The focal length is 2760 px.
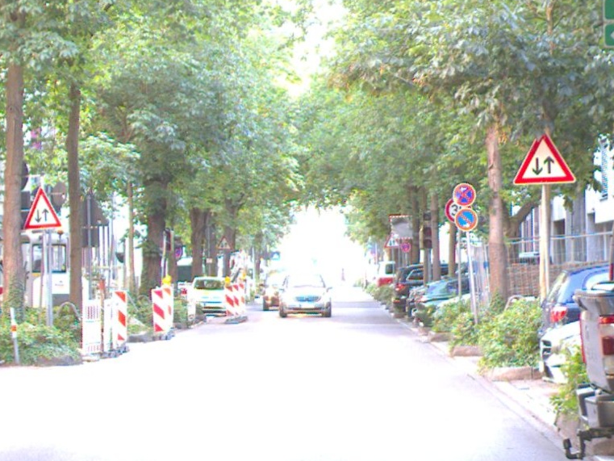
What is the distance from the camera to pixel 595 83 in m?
36.5

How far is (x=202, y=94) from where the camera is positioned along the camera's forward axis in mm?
72516

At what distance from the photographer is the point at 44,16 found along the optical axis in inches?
1918

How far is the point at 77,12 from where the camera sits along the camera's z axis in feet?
165

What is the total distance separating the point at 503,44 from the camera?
115ft

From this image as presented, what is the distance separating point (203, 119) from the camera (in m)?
72.6

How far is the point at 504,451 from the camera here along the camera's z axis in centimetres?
2272

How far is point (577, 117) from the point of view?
38.2m

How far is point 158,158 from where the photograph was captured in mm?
72832
